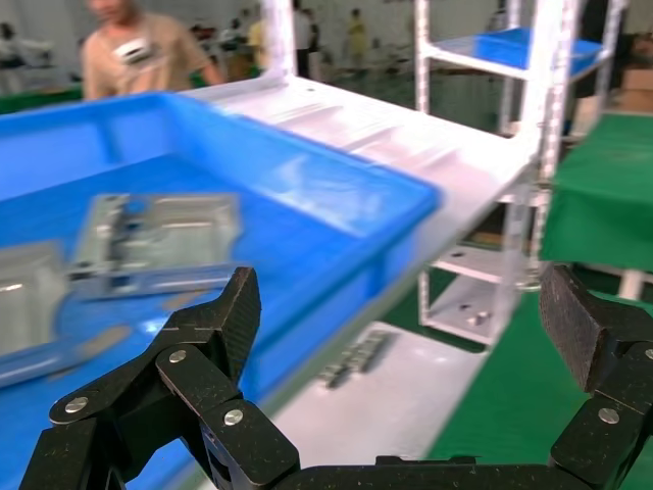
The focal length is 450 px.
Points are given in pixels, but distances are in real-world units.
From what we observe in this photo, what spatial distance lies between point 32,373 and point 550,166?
1396 millimetres

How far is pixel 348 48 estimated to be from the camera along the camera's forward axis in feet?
17.10

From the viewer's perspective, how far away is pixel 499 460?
1.580ft

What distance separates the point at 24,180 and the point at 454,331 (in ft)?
5.41

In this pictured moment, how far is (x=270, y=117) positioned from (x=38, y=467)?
660 mm

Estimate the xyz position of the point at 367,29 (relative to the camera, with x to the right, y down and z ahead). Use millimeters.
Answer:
(484, -2484, 5097)

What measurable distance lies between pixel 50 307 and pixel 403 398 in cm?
56.3

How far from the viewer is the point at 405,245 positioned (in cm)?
33.8

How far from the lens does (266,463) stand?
0.254 feet

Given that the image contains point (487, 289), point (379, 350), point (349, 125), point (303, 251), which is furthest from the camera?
point (487, 289)

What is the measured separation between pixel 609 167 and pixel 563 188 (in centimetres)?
25.3

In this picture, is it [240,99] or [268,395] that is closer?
[268,395]

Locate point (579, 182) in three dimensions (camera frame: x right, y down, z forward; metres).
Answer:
(0.735, -0.183, 1.227)

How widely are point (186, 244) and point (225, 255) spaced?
37 millimetres

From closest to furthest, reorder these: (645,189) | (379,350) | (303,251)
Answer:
(303,251)
(379,350)
(645,189)

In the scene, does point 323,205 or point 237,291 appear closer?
point 237,291

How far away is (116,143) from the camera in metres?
0.49

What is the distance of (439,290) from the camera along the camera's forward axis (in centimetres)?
204.4

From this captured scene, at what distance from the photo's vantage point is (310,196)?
426 mm

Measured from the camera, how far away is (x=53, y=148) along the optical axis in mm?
445

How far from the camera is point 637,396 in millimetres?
83

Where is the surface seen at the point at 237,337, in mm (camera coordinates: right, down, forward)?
(-26, 27, 132)

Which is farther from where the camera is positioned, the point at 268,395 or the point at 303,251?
the point at 303,251
